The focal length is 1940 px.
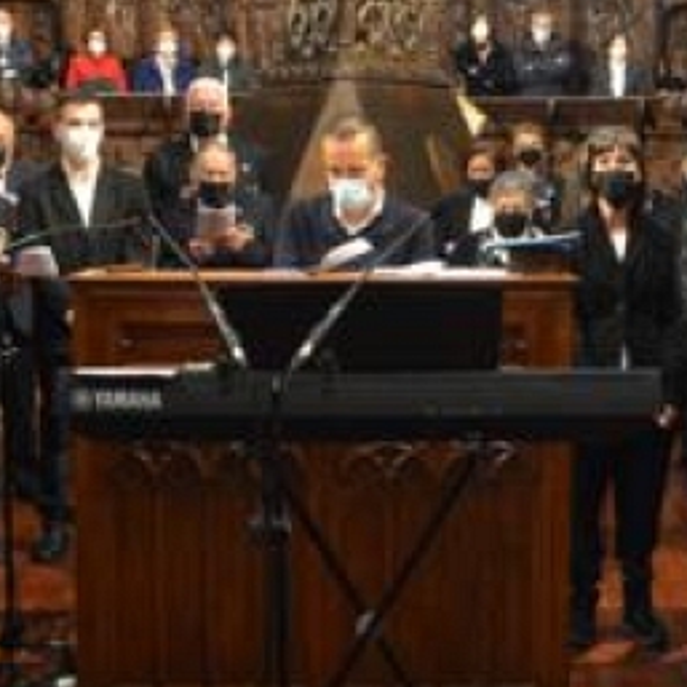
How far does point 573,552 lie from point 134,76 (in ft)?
39.9

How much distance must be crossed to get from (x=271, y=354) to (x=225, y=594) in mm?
1437

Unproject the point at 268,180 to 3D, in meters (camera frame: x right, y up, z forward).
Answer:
(-0.44, 0.96, 11.39)

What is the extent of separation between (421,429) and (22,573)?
3.71 m

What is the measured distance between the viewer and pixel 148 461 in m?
5.26

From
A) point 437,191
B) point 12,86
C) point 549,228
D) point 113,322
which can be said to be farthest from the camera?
point 12,86

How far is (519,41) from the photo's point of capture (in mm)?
18638

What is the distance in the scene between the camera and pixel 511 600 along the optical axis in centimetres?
527

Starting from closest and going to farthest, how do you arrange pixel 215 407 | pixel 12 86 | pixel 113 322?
pixel 215 407
pixel 113 322
pixel 12 86

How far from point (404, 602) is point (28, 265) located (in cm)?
172

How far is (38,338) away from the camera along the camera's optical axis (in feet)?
25.4

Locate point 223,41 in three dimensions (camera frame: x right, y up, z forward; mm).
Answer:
(-1054, 2648, 17008)

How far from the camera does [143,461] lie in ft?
17.3

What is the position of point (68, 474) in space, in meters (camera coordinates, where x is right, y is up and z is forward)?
(-1.17, -0.55, 8.41)

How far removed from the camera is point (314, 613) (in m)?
5.28

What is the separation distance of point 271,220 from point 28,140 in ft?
30.3

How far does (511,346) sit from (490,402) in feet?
4.50

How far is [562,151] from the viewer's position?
16.6 meters

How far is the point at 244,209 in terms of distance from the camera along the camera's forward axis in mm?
7342

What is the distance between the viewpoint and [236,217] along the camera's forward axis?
698 cm

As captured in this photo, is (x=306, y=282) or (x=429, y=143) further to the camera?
(x=429, y=143)

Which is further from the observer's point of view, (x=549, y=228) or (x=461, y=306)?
(x=549, y=228)

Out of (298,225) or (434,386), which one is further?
(298,225)
